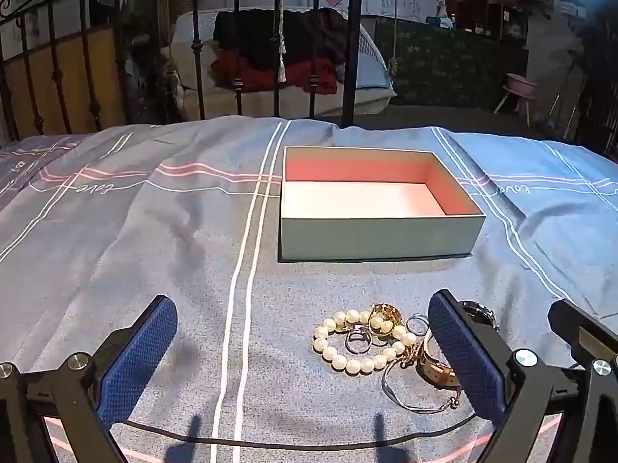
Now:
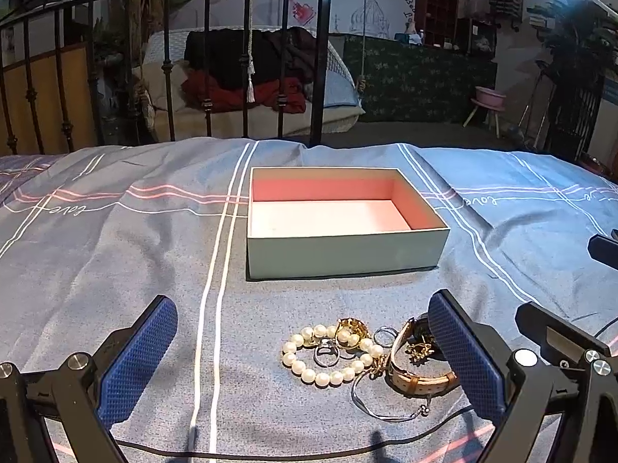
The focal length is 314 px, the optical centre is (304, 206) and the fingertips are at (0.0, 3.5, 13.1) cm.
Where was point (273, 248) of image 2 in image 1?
[306, 229]
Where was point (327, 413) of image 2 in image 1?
[356, 402]
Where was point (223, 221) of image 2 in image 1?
[255, 201]
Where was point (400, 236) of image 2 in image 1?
[434, 221]
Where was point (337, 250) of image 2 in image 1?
[372, 233]
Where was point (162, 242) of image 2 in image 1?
[192, 221]
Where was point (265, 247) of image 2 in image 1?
[298, 227]
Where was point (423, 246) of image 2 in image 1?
[458, 233]
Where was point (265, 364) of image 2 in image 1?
[295, 348]
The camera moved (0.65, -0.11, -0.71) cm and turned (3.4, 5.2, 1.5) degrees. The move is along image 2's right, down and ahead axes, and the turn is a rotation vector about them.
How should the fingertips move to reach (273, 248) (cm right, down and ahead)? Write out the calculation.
Same point in image 1: (306, 229)
Lens distortion: small
Without the rotation = (306, 229) rotated by (-3.4, -5.2, -1.5) degrees = (278, 248)
Disparity in x = 278 − 273 = 5 px, too small to triangulate
Depth ≈ 27.1 cm
Right of the camera = (x − centre x) × depth / focal length = (273 − 304) × 27.1 / 314 = -2.7 cm
Down from the camera = (y − centre y) × depth / focal length = (248 − 206) × 27.1 / 314 = 3.6 cm
Offset = (right, down, depth) − fingertips = (-2.7, 3.6, 27.1) − (0.0, 3.5, 13.1) = (-2.7, 0.1, 14.0) cm
If I closed now, would that point be between the fingertips? no
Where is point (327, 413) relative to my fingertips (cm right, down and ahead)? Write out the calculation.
Same point in image 1: (356, 402)
Lens distortion: too large to triangulate
Depth ≈ 16.4 cm
Right of the camera ≈ 1.4 cm
Down from the camera ≈ 12.9 cm
Offset = (right, down, depth) − fingertips = (1.4, 12.9, 16.4) − (0.0, 3.5, 13.1) = (1.4, 9.4, 3.3) cm
If I closed now, would that point be between the fingertips? no
